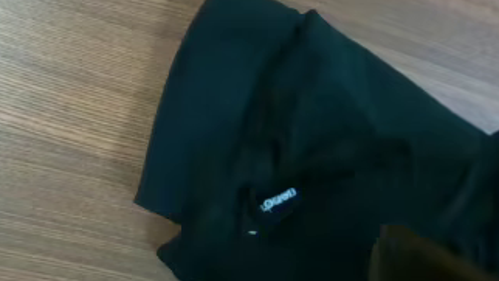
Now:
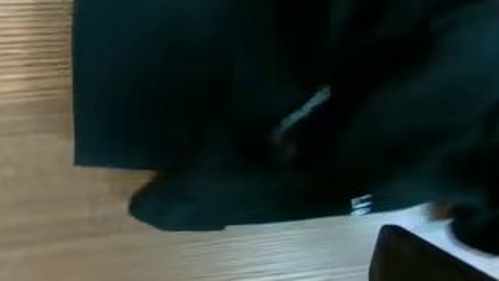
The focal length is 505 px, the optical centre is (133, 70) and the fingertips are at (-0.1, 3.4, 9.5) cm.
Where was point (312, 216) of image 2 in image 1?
out of view
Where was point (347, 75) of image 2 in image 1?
[304, 182]
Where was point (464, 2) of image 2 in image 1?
[372, 159]
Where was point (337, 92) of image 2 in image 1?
[301, 195]
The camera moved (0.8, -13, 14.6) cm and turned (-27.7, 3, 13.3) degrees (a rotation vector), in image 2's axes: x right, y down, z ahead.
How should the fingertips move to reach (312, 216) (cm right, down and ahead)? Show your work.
Match in image 1: out of view, so can't triangulate
Estimated depth ≈ 28.2 cm
Right of the camera = (x − centre x) × depth ÷ focal length = (312 − 133) × 28.2 ÷ 505 = 10.0 cm
Down from the camera = (y − centre y) × depth ÷ focal length = (216 − 70) × 28.2 ÷ 505 = 8.2 cm
From the fingertips = (right, down, depth) − fingertips = (10.0, 8.2, 28.2) − (-0.1, 3.4, 9.5) = (10.1, 4.8, 18.7) cm
Between the fingers? no
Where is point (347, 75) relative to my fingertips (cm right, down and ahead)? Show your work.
Match in image 1: (304, 182)
Lens distortion: small
With the camera's turn undone = (304, 182) rotated by (27.7, -3, -13.3) degrees = (272, -106)
Parallax in y = -106 − 75 = -181 px
Pixels from centre = -106 − 70 = -176 px
Depth = (focal length × move down − pixels from centre × move ahead) ÷ parallax = (505 × (-13) − (-176) × 14.6) ÷ (-181) = (-6565 − (-2569.6)) ÷ (-181) = -3995.4 ÷ (-181) = 22.1 cm
Right of the camera = (x − centre x) × depth ÷ focal length = (347 − 133) × 22.1 ÷ 505 = 9.4 cm
Down from the camera = (y − centre y) × depth ÷ focal length = (75 − 70) × 22.1 ÷ 505 = 0.2 cm
From the fingertips = (right, down, depth) − fingertips = (9.4, 0.2, 22.1) − (-0.1, 3.4, 9.5) = (9.5, -3.2, 12.6) cm
Between the fingers? no
